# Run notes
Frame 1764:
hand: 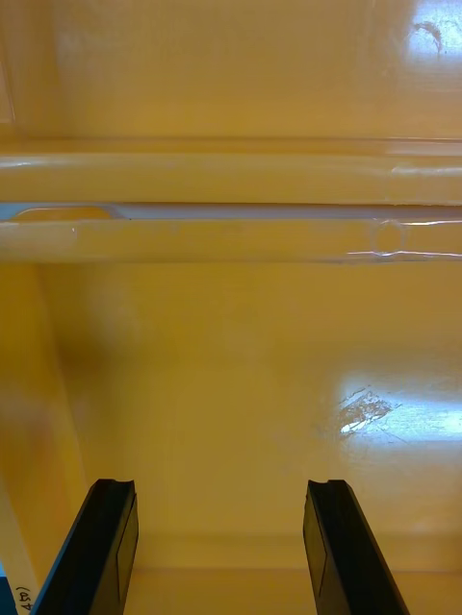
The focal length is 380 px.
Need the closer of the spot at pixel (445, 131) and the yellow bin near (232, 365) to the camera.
The spot at pixel (445, 131).
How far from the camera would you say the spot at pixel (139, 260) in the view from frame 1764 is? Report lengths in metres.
0.127 m.
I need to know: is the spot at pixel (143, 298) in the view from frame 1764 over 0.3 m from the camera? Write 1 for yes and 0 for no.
0
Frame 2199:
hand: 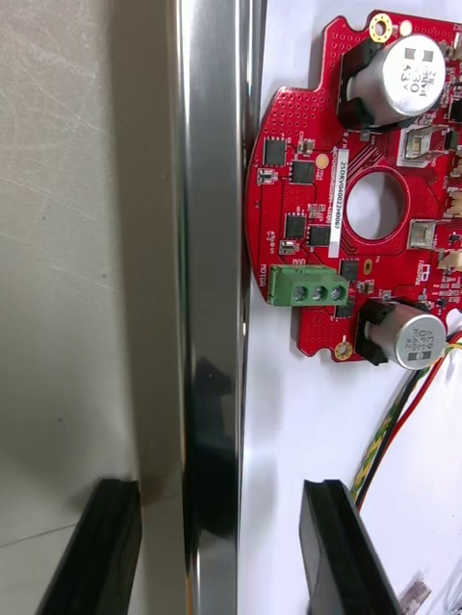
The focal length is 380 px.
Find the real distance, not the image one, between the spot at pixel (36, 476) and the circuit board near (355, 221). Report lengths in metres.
0.109 m.
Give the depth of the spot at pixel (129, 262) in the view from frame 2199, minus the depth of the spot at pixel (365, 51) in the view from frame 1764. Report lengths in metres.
-0.070 m.
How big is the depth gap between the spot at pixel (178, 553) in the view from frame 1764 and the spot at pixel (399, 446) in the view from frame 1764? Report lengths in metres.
0.042 m.
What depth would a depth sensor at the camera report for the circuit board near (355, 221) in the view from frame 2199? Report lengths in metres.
0.110 m.
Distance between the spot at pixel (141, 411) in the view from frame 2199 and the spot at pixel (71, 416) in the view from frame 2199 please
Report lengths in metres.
0.017 m.
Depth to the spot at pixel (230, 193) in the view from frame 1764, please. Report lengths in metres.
0.121 m.
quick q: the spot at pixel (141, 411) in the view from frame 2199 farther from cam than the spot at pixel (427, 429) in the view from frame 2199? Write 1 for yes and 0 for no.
0
